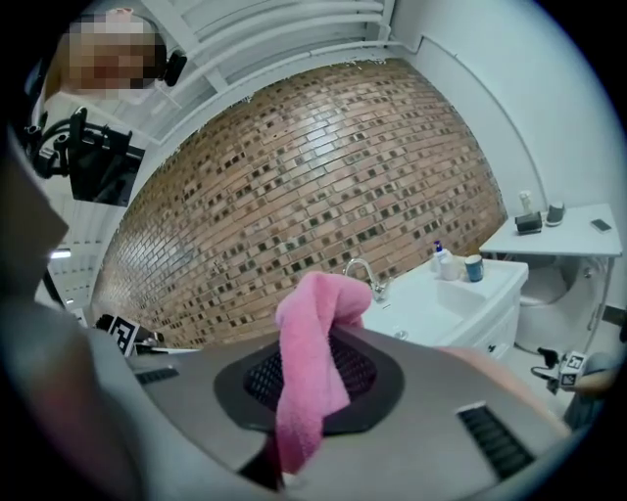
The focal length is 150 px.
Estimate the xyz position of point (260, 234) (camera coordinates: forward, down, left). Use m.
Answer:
(0.817, -0.083, 0.303)

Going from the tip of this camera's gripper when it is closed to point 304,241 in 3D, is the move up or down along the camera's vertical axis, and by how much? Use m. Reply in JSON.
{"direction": "up", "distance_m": 0.094}

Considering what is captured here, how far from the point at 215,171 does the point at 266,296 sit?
0.89 meters

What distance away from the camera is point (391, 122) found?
2.330 feet

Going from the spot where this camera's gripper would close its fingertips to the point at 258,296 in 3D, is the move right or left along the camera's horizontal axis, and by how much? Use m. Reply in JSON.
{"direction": "left", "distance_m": 0.325}

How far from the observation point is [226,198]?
823 millimetres

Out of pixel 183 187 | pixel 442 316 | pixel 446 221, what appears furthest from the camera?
pixel 183 187

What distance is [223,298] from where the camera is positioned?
34.10 inches

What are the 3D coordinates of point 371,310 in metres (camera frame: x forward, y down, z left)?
(0.676, 0.308, -0.292)

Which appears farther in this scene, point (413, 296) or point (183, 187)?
point (183, 187)

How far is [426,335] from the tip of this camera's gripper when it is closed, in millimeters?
602

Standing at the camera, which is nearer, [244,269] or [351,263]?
[351,263]

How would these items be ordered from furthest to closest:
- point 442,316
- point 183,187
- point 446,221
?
point 183,187 > point 446,221 > point 442,316

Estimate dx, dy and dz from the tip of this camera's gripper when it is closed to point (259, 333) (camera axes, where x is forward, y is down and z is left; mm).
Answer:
(754, 501, 346)

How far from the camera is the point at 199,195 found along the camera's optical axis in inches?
33.06

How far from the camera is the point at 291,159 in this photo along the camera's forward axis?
77.8cm

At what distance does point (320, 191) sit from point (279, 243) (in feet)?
1.20

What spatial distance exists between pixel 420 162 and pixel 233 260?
130.1 cm

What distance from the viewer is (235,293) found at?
2.804 ft

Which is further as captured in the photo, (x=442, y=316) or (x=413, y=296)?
(x=413, y=296)

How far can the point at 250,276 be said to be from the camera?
0.84 meters

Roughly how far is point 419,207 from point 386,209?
217 mm

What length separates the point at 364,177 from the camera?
0.75m

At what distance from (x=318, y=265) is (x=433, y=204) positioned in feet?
2.57

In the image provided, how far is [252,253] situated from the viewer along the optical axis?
0.83 meters

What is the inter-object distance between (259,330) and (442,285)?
3.544 feet

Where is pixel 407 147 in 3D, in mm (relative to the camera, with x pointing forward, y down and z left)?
(714, -626, -578)
